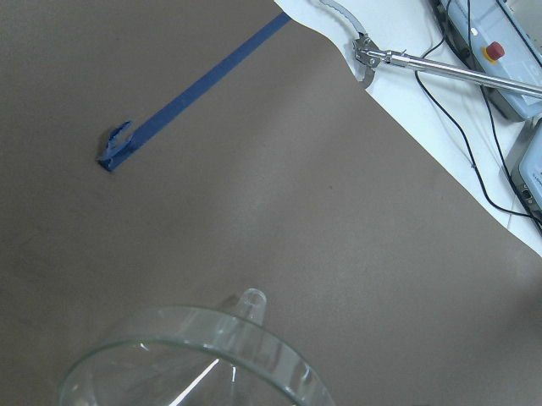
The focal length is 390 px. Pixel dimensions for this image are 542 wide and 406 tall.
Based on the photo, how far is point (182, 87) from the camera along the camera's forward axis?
26.8cm

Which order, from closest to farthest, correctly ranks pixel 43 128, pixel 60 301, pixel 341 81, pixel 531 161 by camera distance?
pixel 60 301 → pixel 43 128 → pixel 341 81 → pixel 531 161

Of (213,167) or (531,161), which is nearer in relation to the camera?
(213,167)

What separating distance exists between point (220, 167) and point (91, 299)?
111mm

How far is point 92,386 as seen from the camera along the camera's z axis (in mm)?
186

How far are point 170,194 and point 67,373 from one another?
0.349 ft

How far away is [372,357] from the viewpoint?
0.260 metres

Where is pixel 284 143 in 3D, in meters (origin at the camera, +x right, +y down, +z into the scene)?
(0.010, -0.046, 0.292)

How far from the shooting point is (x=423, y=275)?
309 millimetres

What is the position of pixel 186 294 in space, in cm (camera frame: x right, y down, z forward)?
(-4.7, 5.0, 21.9)

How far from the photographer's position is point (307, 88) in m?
0.324

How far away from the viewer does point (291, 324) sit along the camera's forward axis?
242 millimetres

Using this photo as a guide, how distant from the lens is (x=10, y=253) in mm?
188

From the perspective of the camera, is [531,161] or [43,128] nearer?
[43,128]

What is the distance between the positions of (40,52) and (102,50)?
0.116 feet

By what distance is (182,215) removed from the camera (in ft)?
0.770

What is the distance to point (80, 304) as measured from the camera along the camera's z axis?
194mm

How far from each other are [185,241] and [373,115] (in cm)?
21.2

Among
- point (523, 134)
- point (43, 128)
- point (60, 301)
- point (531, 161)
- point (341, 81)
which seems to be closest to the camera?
point (60, 301)

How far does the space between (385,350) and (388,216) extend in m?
0.102

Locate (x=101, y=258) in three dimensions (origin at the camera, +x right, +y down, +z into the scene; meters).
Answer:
(-0.089, 0.028, 0.206)

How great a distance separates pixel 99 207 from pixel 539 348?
0.373 meters
